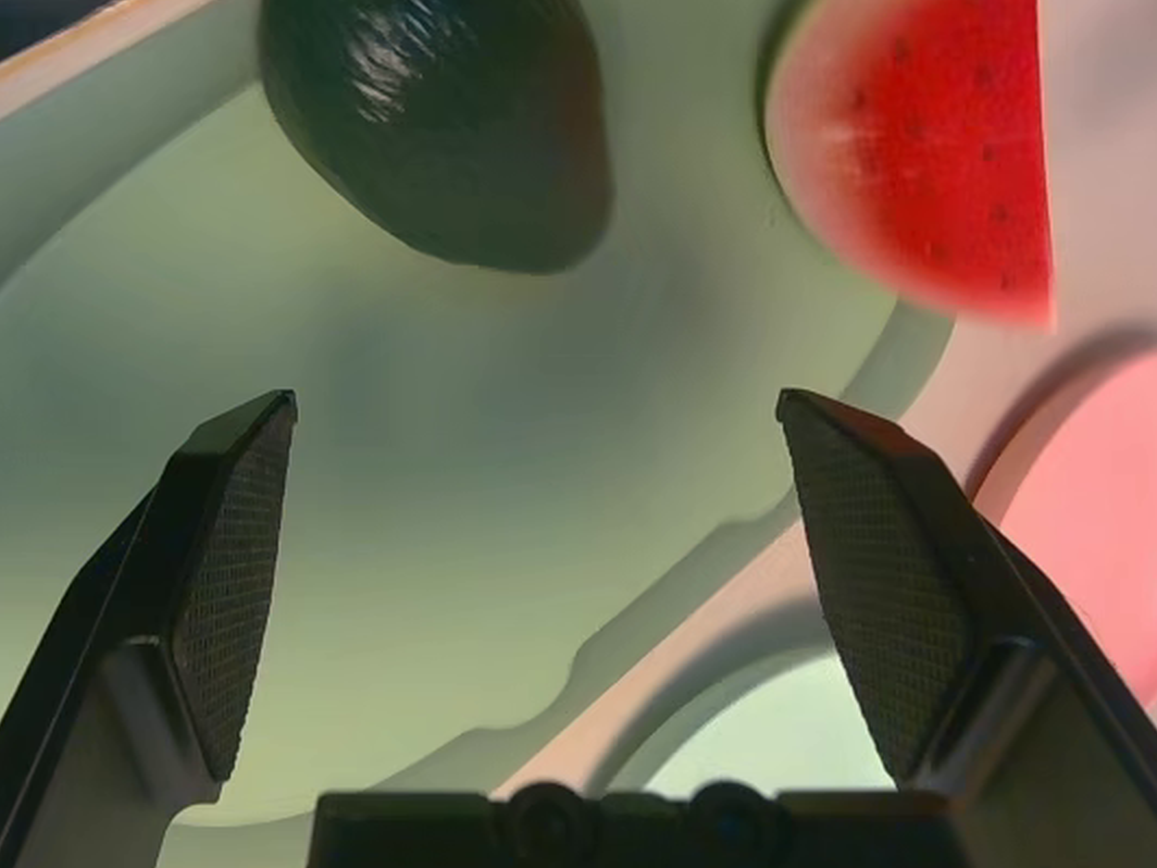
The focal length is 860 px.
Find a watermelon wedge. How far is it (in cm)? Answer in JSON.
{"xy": [901, 96], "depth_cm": 22.2}
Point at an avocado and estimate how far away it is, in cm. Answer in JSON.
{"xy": [431, 81], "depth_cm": 16.0}
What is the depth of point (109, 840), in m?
0.076
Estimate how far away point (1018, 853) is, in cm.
7.7
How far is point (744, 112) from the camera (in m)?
0.232
